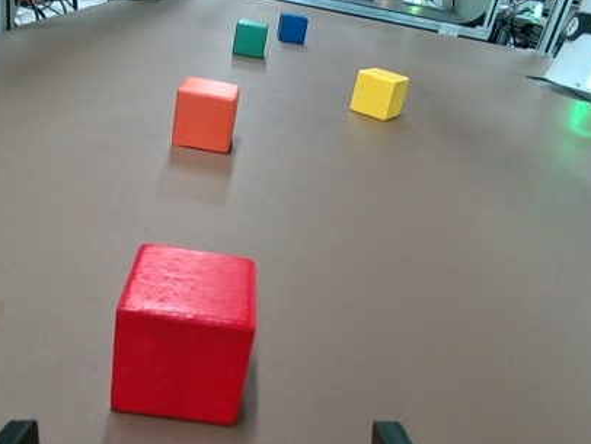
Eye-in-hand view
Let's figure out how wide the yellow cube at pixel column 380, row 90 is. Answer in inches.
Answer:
2.4 inches, roughly.
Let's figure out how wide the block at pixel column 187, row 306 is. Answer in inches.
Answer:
1.9 inches, roughly.
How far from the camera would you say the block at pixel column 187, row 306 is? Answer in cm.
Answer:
It's roughly 20.6 centimetres from the lens.
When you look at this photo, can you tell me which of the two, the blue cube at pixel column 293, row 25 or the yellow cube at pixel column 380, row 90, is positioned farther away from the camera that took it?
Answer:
The blue cube sits farther back.
